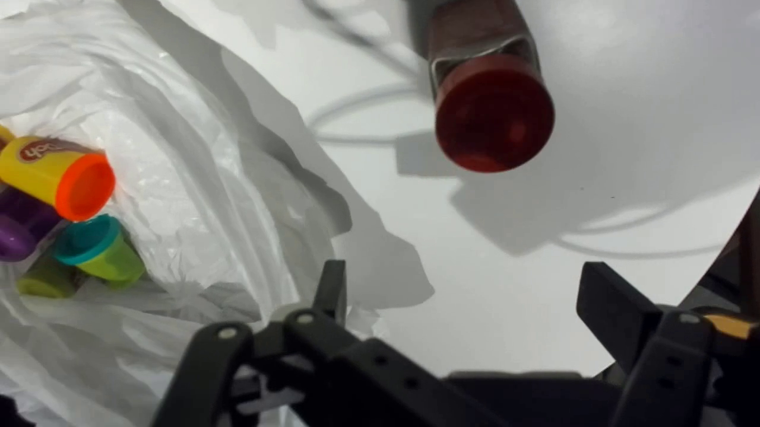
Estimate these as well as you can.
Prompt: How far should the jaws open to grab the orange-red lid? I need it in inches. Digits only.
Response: 1.9

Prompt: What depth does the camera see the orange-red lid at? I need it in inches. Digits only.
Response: 12.1

